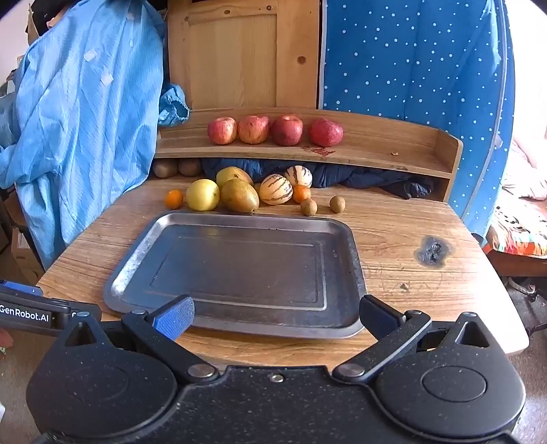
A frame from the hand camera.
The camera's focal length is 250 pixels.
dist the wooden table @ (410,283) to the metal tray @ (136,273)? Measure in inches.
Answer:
13.6
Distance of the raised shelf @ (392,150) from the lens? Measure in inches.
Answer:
19.3
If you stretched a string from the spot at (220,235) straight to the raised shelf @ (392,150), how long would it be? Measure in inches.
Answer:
15.7
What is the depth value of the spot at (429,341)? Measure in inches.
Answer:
3.1
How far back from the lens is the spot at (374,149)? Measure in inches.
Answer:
19.4
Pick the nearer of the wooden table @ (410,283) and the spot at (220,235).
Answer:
wooden table @ (410,283)
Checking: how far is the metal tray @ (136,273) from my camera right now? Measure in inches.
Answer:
11.5
